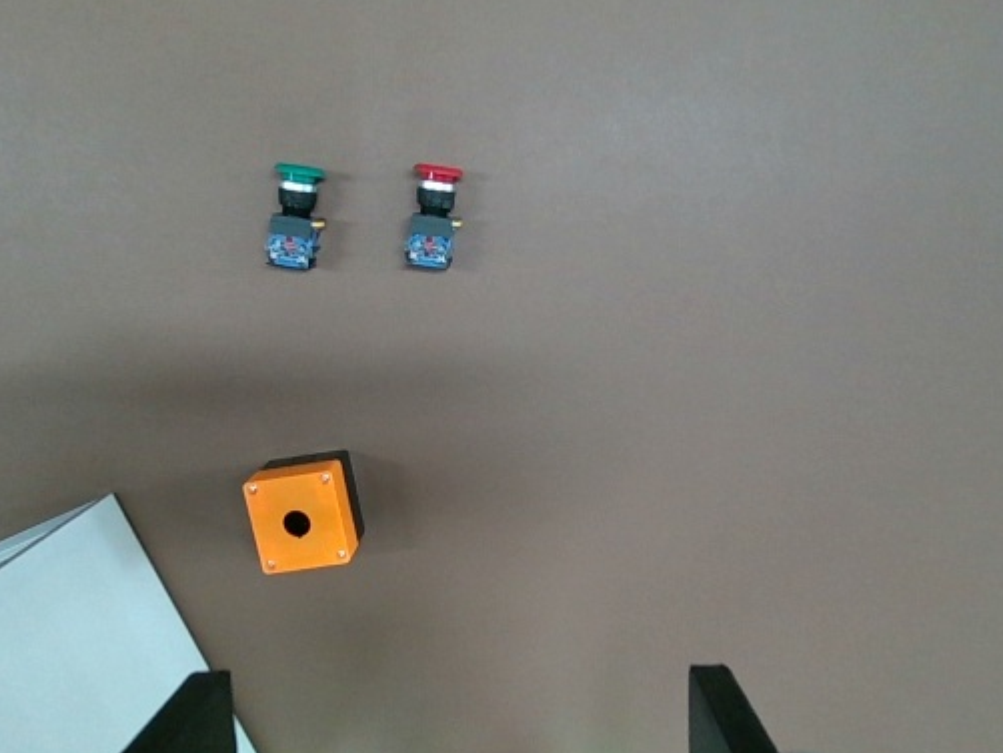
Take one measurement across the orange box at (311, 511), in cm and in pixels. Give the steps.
True size: about 8.3 cm
Edges: (251, 523), (357, 503)
Size in the image = sqrt((357 - 251)^2 + (523 - 503)^2) = 108 px
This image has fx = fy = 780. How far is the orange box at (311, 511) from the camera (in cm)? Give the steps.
Distance = focal length * true size / size in the image = 780 * 8.3 / 108 = 59.9 cm
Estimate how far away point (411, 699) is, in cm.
70.9
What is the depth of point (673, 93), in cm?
59.3
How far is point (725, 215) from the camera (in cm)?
61.3
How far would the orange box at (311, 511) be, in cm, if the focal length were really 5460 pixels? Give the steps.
Distance = focal length * true size / size in the image = 5460 * 8.3 / 108 = 419.6 cm
